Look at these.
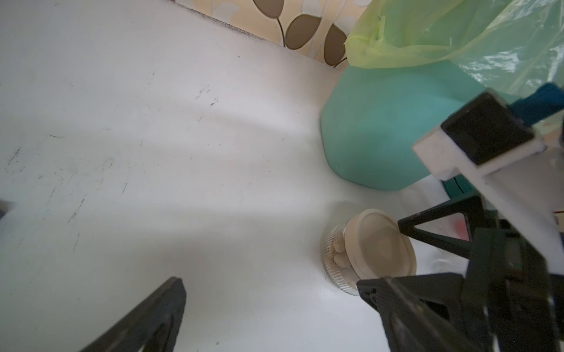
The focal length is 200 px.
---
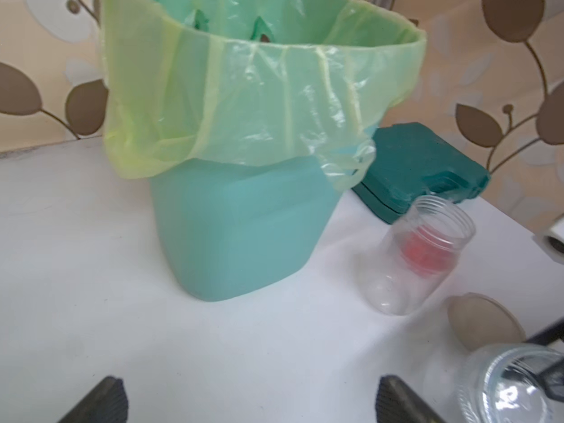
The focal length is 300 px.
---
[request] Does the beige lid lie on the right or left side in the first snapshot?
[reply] right
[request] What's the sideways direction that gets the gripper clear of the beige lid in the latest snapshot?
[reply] left
